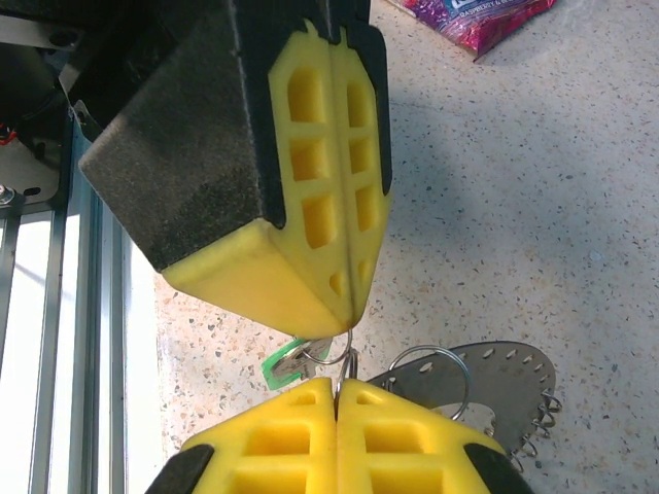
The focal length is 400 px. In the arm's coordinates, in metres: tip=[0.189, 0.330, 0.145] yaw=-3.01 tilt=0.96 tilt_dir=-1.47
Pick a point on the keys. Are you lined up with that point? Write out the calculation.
Keys: at (282, 362)
Where the gripper would land if lowered straight down: (325, 439)
Error right in the picture: about -0.014 m
Error up in the picture: about 0.011 m
Picture right, in the arm's axes = (cos(yaw), sin(yaw)) = (cos(-3.01), sin(-3.01)) = (-0.991, -0.131)
Picture up, in the arm's axes = (-sin(yaw), cos(yaw)) = (0.131, -0.991)
Move = error right * picture right + error up * picture up = -0.014 * (-0.991, -0.131) + 0.011 * (0.131, -0.991) = (0.015, -0.009) m
Target = tip + move = (0.189, 0.330) + (0.015, -0.009) = (0.204, 0.321) m
Distance to move = sqrt(0.015^2 + (-0.009)^2) = 0.017 m
Lined up (within 0.02 m)? 0.017 < 0.02, so yes
